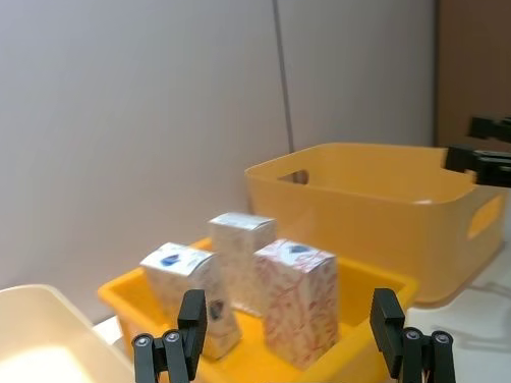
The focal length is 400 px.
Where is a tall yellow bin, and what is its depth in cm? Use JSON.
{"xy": [373, 204], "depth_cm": 39.1}
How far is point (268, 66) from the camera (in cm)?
55.5
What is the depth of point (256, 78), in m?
0.545
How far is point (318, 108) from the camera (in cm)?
64.0
